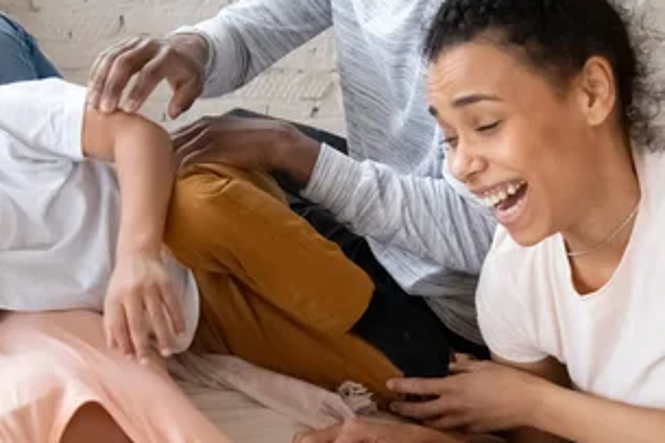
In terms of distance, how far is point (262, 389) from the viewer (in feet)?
4.48

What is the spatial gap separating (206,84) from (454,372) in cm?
54

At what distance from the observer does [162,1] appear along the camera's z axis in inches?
102

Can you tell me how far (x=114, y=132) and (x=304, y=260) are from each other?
0.27 metres

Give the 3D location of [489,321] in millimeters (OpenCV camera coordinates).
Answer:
(179, 115, 1293)

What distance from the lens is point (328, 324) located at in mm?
1341

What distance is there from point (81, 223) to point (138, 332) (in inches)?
8.9

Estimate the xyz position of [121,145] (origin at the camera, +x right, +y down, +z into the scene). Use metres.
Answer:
(-0.24, -0.09, 1.29)

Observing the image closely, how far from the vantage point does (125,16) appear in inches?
102

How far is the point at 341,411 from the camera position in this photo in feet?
4.42

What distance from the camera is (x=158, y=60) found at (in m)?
1.40

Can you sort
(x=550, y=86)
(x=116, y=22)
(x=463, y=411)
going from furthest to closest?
(x=116, y=22)
(x=463, y=411)
(x=550, y=86)

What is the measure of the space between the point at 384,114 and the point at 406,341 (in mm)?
354

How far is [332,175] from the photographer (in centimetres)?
140

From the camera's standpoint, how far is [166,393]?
46.9 inches

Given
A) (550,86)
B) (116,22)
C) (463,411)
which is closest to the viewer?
(550,86)

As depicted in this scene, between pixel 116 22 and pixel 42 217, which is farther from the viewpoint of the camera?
pixel 116 22

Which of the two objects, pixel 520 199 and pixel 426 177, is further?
pixel 426 177

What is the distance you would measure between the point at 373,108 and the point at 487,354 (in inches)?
15.1

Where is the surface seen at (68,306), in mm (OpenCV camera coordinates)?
(-311, 100, 1320)

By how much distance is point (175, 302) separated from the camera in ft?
4.00

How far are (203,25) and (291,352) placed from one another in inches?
20.7

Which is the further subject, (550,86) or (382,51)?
(382,51)
